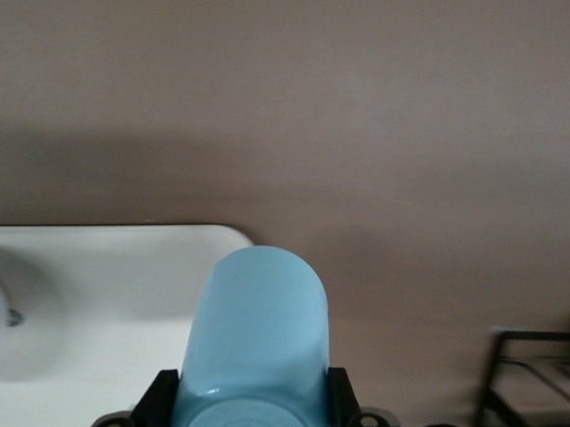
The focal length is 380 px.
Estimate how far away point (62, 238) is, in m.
0.29
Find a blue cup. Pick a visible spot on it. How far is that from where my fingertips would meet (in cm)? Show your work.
Where the fingertips would meet: pixel (253, 385), depth ≈ 16.4 cm
Blue cup: pixel (250, 413), depth ≈ 12.6 cm
Forward = object depth - fingertip depth = 12.6 - 16.4 = -3.8 cm
Right of the fingertips ≈ 0.2 cm
Down from the fingertips ≈ -0.5 cm
Distance = √(forward² + right² + down²) = √((-3.8)² + 0.2² + (-0.5)²) = 3.8 cm
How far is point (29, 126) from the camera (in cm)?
26.3
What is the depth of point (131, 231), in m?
0.29
